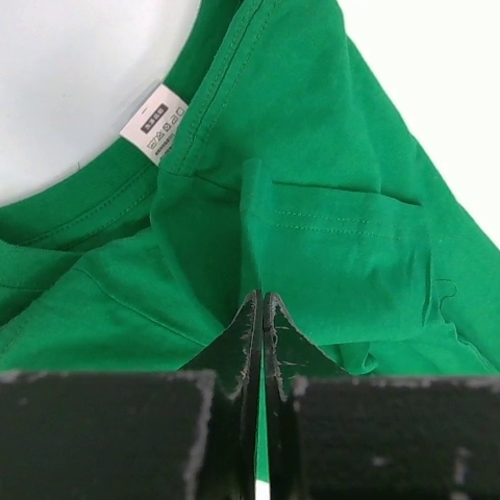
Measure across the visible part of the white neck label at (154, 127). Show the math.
Physical size: about 3.0 cm
Endpoints: (138, 148), (179, 98)
Size in pixels = sqrt((179 - 138)^2 + (148 - 98)^2) = 65 px
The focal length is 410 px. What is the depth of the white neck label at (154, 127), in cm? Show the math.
Distance = focal length * physical size / size in pixels = 410 * 3.0 / 65 = 18.9 cm
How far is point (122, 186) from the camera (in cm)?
18.7
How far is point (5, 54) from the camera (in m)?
0.158
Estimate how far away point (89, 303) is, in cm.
17.7
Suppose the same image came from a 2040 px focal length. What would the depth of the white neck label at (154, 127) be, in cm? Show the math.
Distance = focal length * physical size / size in pixels = 2040 * 3.0 / 65 = 94.2 cm
